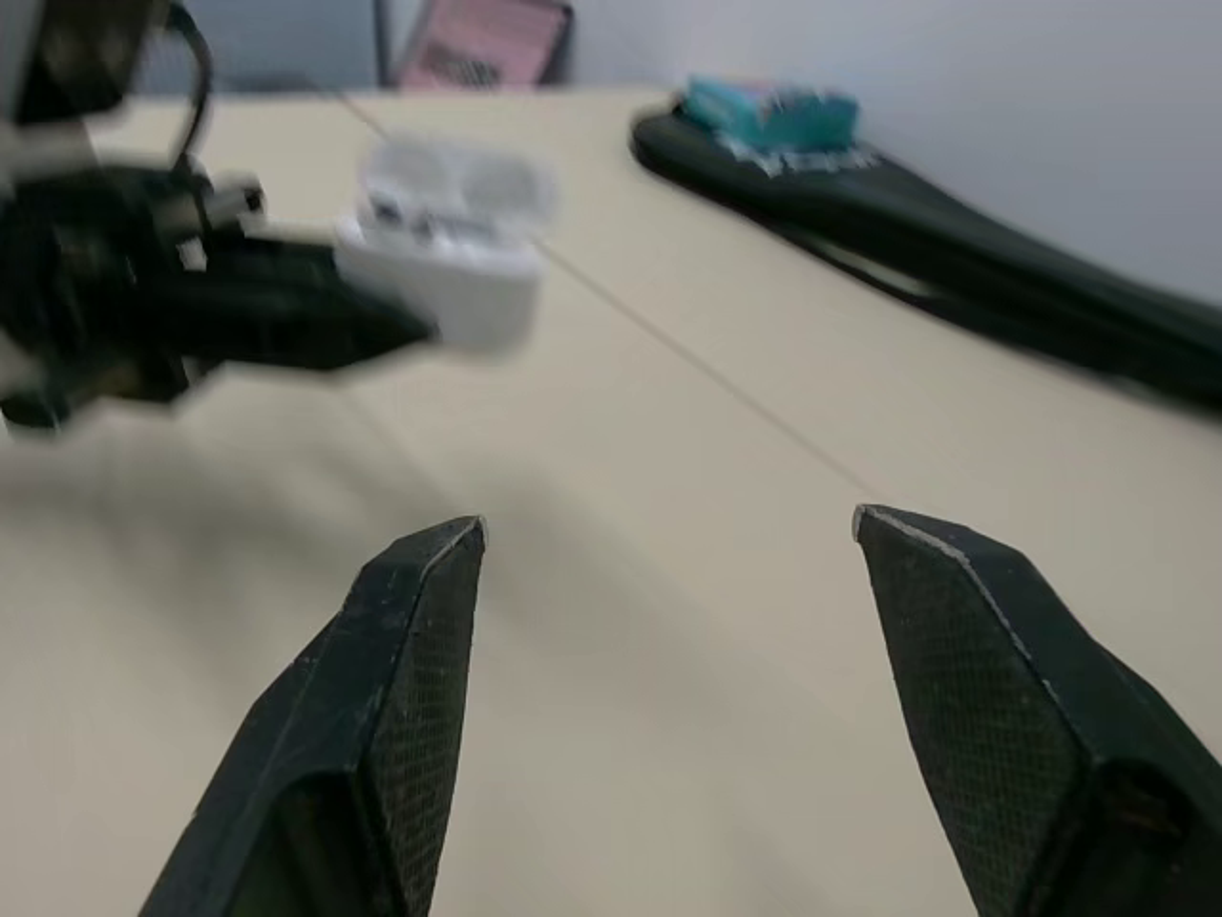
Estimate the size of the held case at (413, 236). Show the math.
Real span ≈ 5.0 cm
Opposite edges: (342, 221), (542, 265)
Span in pixels = √((542 - 342)² + (265 - 221)²) = 205 px
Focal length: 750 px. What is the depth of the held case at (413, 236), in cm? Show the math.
Depth = focal length × real span / span in pixels = 750 × 5.0 / 205 = 18.3 cm
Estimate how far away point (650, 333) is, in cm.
42.3
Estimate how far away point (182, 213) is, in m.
0.18
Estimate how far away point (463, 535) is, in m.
0.10
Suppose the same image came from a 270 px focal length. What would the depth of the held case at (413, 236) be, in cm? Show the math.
Depth = focal length × real span / span in pixels = 270 × 5.0 / 205 = 6.6 cm
